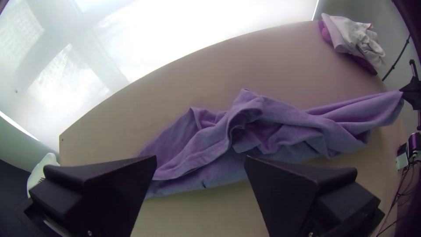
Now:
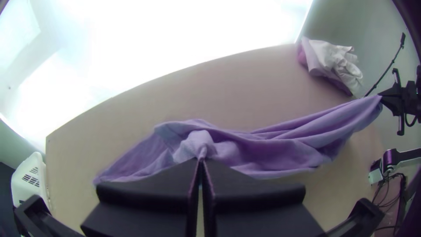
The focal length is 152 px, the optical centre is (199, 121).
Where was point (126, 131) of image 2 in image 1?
[146, 119]
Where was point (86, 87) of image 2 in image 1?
[99, 79]
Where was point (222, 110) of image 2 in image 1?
[253, 89]
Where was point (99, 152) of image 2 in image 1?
[117, 146]
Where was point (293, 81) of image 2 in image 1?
[319, 58]
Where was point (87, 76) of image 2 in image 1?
[99, 68]
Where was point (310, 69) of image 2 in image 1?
[335, 46]
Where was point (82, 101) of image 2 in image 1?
[96, 95]
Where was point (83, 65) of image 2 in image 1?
[93, 57]
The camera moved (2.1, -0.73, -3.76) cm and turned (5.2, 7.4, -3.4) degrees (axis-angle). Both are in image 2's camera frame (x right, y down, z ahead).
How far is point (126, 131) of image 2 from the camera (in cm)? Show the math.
Match in image 1: (146, 119)
Lens distortion: too large to triangulate
Depth by eye ≈ 32.1 cm
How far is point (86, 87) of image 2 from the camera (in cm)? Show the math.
Match in image 1: (99, 79)
Lens distortion: too large to triangulate
Depth by eye ≈ 51.9 cm
